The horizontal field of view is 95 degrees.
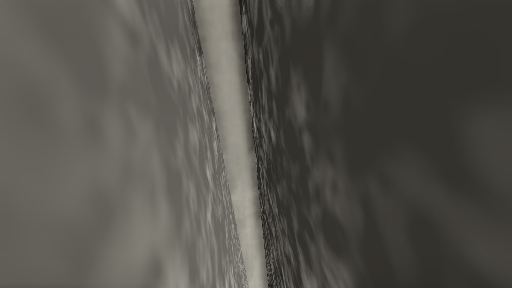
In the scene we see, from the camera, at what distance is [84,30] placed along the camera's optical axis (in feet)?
0.25

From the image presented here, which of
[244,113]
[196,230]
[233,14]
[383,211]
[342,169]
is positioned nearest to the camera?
[383,211]

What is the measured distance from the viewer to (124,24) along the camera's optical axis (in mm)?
109

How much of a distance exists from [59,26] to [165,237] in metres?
0.10

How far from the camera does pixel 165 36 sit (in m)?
0.19

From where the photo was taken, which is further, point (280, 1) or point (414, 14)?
point (280, 1)

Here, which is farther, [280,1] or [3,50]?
[280,1]

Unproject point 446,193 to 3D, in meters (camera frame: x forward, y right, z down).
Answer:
(0.068, 0.055, 0.014)

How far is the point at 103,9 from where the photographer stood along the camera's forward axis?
0.09m

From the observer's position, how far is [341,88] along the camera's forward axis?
0.12m

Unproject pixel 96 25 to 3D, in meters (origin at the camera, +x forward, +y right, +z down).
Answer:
(0.083, -0.057, -0.042)

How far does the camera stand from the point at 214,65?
585 mm

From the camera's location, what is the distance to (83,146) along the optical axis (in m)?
0.07

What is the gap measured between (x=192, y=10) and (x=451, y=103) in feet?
1.67

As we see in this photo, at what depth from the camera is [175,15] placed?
0.26 m

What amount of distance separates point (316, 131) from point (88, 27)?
0.14 metres

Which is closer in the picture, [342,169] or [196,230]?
[342,169]

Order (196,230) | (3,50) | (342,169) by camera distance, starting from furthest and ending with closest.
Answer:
1. (196,230)
2. (342,169)
3. (3,50)

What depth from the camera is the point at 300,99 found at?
190 mm

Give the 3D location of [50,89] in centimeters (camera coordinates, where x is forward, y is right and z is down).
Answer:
(5.7, -5.0, -1.3)

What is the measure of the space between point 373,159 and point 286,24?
145 millimetres

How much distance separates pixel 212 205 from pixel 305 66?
0.22 m

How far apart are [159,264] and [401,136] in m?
0.11
